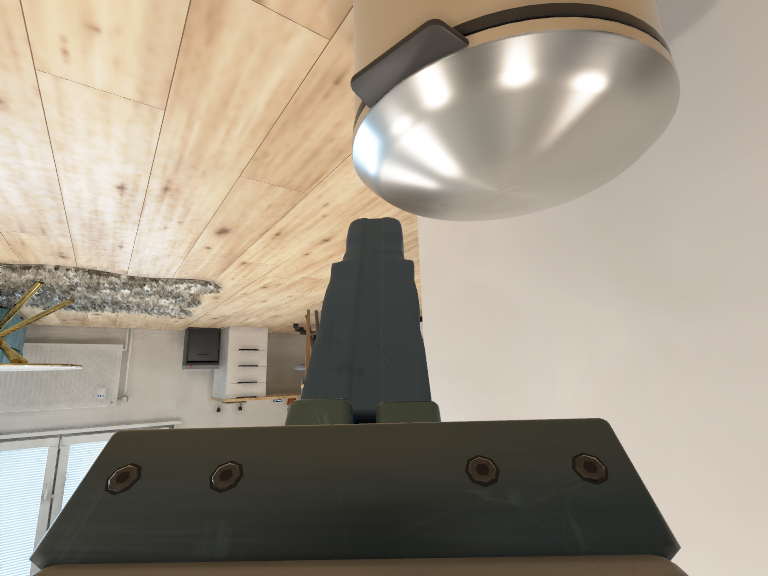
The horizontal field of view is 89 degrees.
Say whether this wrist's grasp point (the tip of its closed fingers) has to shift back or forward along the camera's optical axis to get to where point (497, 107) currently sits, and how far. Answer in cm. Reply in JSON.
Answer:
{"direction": "forward", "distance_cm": 7.4}

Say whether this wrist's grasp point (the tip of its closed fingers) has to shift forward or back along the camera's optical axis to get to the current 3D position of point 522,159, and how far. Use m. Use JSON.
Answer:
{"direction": "forward", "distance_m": 0.114}

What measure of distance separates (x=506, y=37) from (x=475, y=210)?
0.166 m

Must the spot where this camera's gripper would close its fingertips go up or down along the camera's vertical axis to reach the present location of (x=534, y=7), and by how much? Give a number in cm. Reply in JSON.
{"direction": "up", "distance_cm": 13.3}

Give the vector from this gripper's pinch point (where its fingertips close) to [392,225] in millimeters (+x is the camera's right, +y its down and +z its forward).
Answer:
(7, -2, -13)

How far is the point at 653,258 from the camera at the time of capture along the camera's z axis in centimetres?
51.2

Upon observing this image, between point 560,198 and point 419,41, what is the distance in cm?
20.9

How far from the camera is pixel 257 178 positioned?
42.09 inches

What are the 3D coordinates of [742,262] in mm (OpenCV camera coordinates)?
(404, -29, 439)

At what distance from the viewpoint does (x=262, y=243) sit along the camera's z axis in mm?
1585

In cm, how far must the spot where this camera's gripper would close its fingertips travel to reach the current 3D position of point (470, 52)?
13.5

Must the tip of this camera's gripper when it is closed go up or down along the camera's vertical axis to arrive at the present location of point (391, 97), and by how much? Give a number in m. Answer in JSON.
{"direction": "up", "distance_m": 0.102}

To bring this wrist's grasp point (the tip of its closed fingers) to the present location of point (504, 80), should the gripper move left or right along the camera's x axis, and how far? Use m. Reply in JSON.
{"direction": "right", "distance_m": 0.074}

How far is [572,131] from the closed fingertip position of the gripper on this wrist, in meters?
0.179

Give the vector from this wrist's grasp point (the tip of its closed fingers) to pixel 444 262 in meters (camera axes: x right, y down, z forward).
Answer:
(0.134, -0.033, 0.671)

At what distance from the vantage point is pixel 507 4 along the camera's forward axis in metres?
0.221

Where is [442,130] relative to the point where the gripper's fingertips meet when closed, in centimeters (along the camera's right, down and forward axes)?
(4.3, -8.3, 9.4)

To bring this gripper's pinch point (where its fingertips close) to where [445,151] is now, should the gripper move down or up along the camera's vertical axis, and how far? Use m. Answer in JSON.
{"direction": "up", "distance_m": 0.075}

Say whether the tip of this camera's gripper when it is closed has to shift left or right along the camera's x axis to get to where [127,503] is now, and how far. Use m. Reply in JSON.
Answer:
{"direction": "left", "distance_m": 0.032}

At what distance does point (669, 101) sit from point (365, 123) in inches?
8.09
